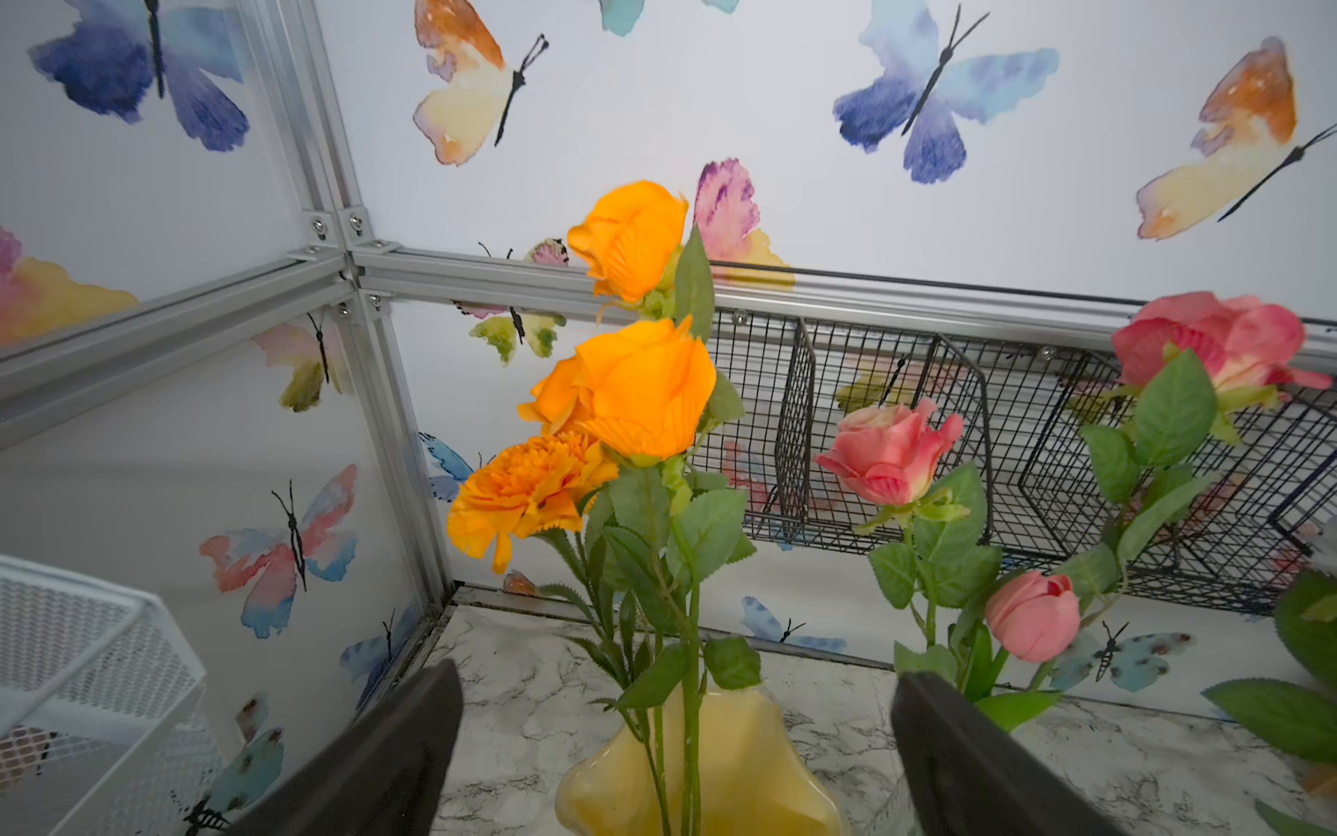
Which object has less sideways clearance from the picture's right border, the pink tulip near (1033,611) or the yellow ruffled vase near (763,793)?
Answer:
the pink tulip
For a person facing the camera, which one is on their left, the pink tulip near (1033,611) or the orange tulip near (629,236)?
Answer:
the pink tulip
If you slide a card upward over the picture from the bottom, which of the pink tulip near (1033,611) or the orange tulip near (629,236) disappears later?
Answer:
the orange tulip
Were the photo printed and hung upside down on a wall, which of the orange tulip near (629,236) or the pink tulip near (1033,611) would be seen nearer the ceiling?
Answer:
the pink tulip
